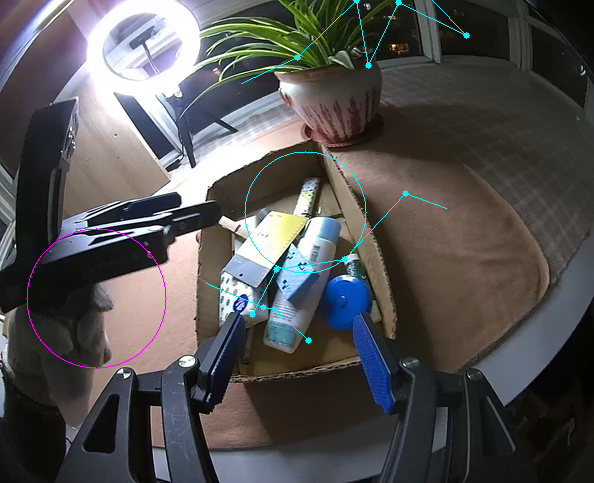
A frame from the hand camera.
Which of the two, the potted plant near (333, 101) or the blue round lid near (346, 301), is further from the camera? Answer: The potted plant.
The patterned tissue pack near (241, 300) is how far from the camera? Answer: Around 20.8 cm.
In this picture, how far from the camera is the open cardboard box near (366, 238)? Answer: Around 19.5 cm.
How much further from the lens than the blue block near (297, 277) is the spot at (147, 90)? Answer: Around 16.3 cm.
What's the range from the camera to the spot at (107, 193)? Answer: Around 45.7 cm.
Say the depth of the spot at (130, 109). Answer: Around 39.2 cm.
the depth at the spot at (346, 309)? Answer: Around 18.9 cm.
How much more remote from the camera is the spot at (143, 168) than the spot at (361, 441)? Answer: Around 30.2 cm.
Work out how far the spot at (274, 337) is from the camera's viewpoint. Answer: Around 19.5 cm.
